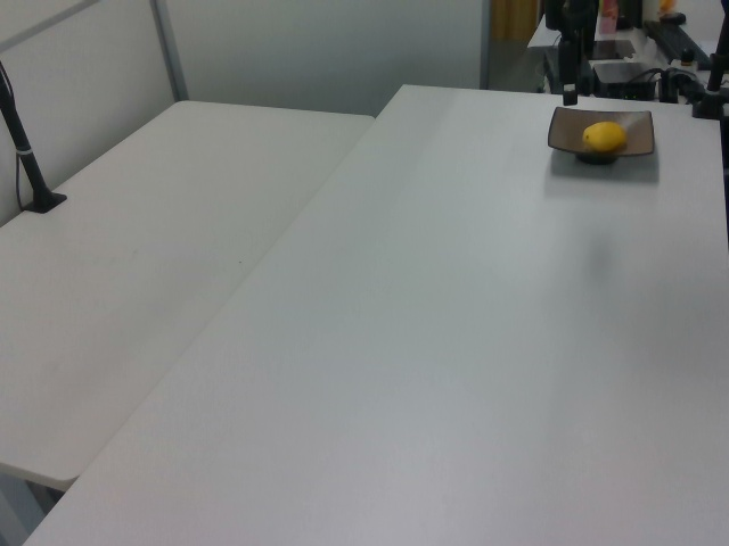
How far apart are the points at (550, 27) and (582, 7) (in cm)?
5.5
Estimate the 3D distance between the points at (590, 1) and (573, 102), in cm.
15.0
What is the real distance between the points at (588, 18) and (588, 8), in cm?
1.5
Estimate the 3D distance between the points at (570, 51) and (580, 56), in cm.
4.2
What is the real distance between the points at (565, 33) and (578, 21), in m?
0.025
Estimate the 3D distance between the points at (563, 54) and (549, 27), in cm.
6.0
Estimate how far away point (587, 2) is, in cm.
104.6
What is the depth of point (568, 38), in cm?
106.9
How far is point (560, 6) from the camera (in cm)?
105.0
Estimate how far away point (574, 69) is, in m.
1.058
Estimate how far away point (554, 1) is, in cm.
105.5
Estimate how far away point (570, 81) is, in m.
1.070
